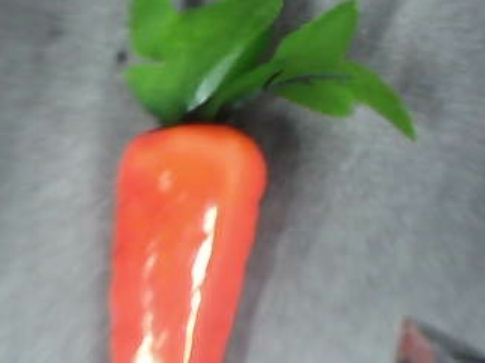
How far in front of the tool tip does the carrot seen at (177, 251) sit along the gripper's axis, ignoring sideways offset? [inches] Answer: 1.9 in
